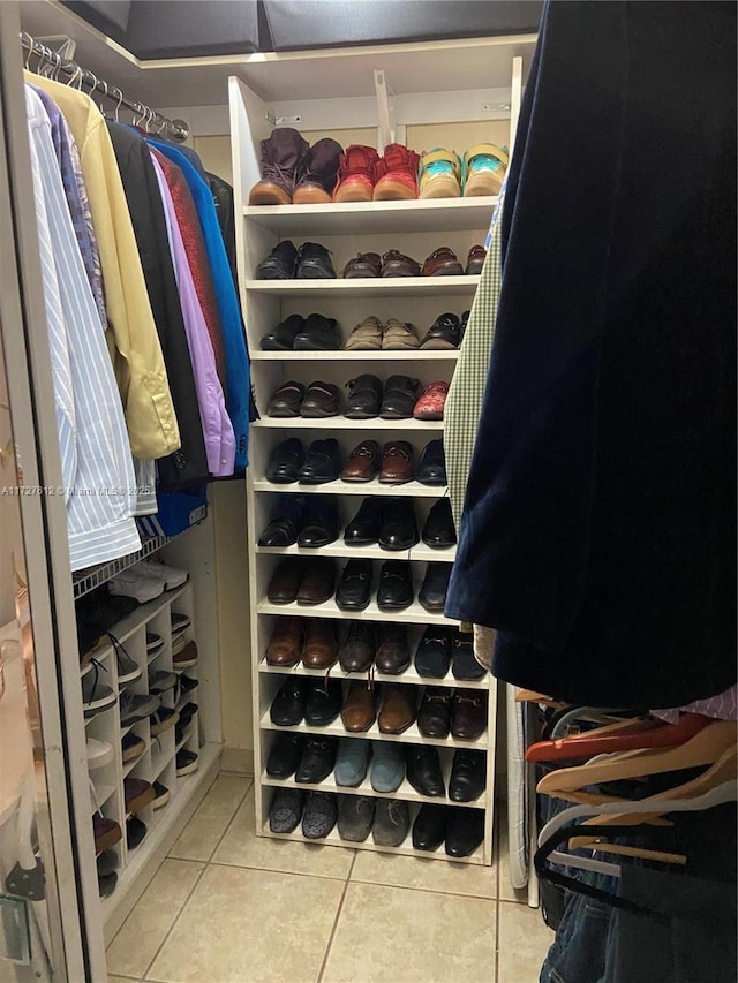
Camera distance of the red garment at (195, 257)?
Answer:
246 cm
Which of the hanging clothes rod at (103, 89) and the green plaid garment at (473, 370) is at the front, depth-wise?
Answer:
The green plaid garment
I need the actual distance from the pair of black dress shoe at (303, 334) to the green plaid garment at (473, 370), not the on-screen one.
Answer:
124 cm
